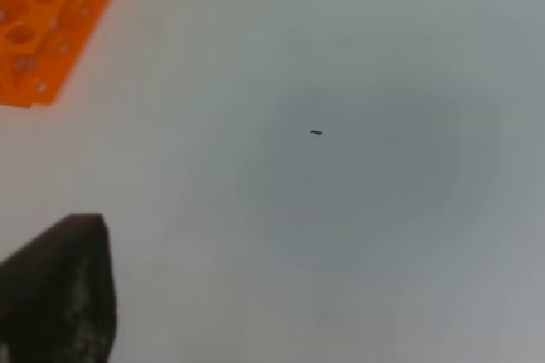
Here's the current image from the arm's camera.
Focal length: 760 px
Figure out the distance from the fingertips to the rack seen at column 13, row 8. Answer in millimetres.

410

